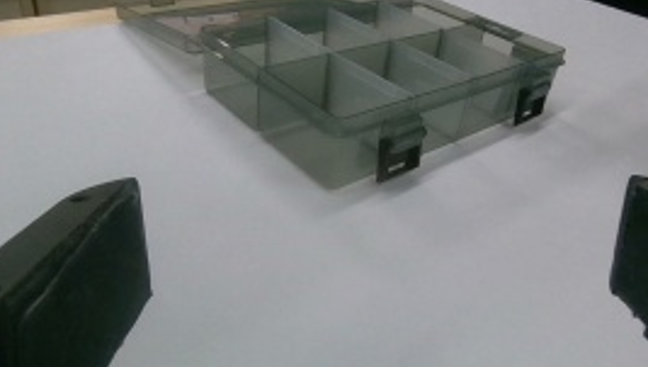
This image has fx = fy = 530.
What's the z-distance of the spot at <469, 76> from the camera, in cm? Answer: Approx. 28.3 centimeters.
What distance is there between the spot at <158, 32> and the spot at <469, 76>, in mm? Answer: Approx. 227 millimeters.
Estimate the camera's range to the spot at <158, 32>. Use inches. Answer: Approx. 15.0 inches.
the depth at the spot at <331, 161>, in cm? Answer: Approx. 24.7 centimeters.
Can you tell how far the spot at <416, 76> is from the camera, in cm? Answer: Approx. 31.3 centimeters.
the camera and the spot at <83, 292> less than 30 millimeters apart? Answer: No.
